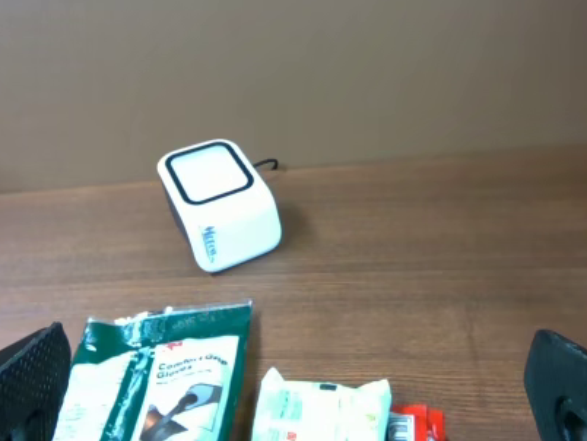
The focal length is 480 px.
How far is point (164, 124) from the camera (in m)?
0.632
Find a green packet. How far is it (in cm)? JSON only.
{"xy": [158, 364], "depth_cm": 32.9}
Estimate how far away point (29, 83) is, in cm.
62.1
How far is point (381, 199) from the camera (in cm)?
53.4
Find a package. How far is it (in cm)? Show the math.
Pixel: (310, 412)
Edge pixels: (257, 404), (387, 418)
Size in pixels = √((387 − 257)² + (418 − 404)²) = 131 px
True size ≈ 7.6 cm
Depth = focal length × true size ÷ size in pixels = 480 × 7.6 ÷ 131 = 27.8 cm
